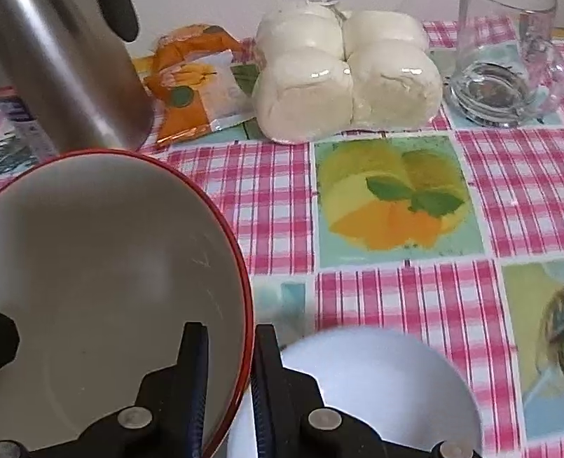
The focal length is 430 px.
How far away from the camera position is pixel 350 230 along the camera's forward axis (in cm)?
29.2

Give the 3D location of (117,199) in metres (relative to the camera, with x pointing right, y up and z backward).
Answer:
(-0.056, 0.010, -0.139)

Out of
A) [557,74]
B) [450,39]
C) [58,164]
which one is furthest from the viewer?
[450,39]

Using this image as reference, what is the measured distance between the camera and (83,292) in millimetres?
159

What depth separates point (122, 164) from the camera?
13.1cm

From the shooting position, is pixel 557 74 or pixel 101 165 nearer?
pixel 101 165

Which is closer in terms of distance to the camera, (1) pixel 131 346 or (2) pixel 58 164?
(2) pixel 58 164

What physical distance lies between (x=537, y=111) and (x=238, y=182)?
0.848 feet

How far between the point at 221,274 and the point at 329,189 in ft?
0.649

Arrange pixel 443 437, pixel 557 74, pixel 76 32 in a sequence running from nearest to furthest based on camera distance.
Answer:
1. pixel 443 437
2. pixel 557 74
3. pixel 76 32

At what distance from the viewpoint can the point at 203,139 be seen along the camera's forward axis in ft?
1.198

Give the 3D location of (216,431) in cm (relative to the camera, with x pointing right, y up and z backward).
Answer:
(-1.5, -5.1, -9.9)

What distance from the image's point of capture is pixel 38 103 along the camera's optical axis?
0.286 meters

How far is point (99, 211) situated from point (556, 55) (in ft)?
1.005

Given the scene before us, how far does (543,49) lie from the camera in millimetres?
252

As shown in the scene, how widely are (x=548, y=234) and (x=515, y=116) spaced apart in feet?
0.375

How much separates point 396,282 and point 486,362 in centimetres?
7.7

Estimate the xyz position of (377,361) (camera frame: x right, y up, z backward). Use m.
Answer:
(0.048, -0.065, -0.203)

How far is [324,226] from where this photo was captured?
296 mm

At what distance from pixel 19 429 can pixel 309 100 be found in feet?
0.891

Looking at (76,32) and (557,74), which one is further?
(76,32)

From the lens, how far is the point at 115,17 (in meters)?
0.251

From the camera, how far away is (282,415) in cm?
8.3
